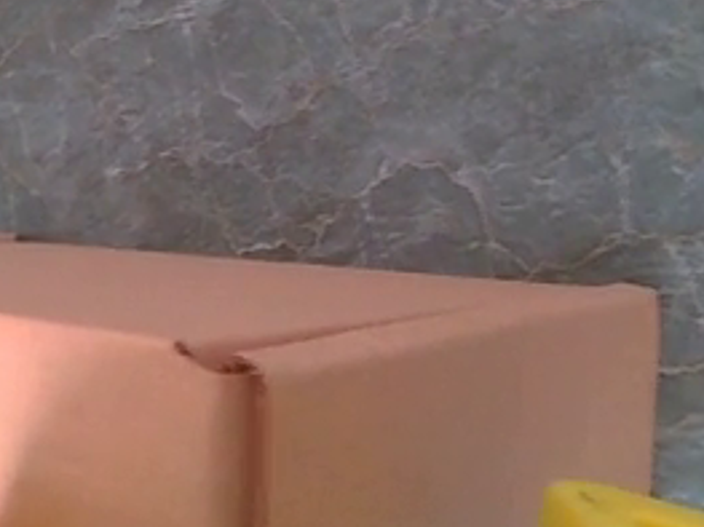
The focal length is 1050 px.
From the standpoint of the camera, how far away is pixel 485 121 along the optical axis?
0.180m

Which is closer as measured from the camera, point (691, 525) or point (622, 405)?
point (691, 525)

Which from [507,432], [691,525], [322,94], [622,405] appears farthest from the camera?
[322,94]

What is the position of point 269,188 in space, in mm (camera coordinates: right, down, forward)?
(-17, -15, 206)

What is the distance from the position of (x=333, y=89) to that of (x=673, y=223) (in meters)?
0.066

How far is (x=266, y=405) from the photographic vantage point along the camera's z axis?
3.31 inches

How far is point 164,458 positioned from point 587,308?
73 millimetres

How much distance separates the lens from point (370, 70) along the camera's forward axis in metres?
0.191

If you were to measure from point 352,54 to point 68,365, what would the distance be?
114mm

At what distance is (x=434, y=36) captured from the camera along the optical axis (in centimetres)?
18.4

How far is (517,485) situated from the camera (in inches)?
4.94

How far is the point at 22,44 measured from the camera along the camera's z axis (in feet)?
0.800

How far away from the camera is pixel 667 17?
16.3 cm

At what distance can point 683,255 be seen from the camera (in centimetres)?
16.4

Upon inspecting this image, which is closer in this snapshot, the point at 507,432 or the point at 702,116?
the point at 507,432

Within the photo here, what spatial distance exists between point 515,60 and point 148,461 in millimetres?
111

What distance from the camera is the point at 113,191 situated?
0.229m

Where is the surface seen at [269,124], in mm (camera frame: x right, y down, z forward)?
(-17, -28, 205)

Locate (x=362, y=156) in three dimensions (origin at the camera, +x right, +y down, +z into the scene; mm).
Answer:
(2, -20, 194)

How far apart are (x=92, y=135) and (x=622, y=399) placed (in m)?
0.133

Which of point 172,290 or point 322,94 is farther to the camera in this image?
point 322,94

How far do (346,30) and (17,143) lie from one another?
96 mm

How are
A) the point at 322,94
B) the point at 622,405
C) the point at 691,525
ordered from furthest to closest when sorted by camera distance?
the point at 322,94
the point at 622,405
the point at 691,525
